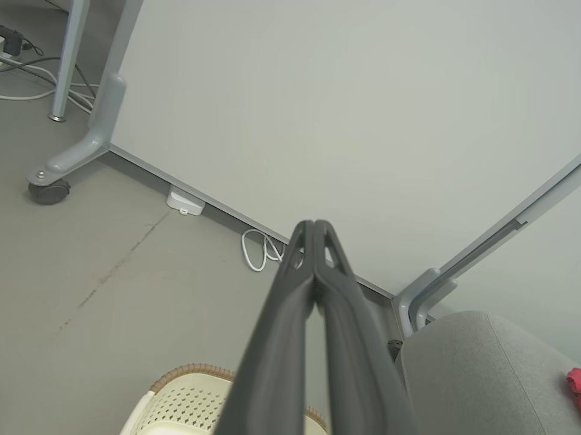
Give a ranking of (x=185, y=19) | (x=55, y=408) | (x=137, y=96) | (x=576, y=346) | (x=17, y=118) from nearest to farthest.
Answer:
(x=55, y=408) < (x=185, y=19) < (x=137, y=96) < (x=17, y=118) < (x=576, y=346)

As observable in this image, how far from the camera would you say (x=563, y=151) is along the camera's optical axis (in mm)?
620

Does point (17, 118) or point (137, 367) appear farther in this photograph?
point (17, 118)

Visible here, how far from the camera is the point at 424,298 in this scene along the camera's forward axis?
3.045 feet

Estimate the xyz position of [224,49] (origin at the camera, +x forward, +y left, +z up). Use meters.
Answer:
(0.605, 0.134, 0.344)

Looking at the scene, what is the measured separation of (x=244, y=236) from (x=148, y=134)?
358 mm

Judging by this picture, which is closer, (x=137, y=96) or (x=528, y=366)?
(x=528, y=366)

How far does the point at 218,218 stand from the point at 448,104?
668mm

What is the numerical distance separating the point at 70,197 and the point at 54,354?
1.149 ft

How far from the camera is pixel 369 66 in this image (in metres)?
0.58

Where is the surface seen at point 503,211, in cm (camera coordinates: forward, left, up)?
(72.9, -56.9, 1.6)

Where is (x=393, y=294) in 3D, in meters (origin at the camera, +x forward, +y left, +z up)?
(0.943, -0.337, -0.252)

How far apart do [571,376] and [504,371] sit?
4.61 inches

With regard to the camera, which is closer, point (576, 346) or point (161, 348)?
point (161, 348)

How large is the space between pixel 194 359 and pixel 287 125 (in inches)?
20.25

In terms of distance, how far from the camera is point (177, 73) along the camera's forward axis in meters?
0.64

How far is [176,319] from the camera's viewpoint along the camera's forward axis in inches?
24.16

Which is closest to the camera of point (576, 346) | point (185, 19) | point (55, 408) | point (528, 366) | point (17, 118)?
point (55, 408)

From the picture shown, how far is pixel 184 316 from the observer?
628mm

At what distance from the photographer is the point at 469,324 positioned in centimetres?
59.7

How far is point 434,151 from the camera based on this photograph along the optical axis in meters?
0.67

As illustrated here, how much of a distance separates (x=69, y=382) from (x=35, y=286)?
0.18 m

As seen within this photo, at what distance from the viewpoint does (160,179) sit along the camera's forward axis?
874mm
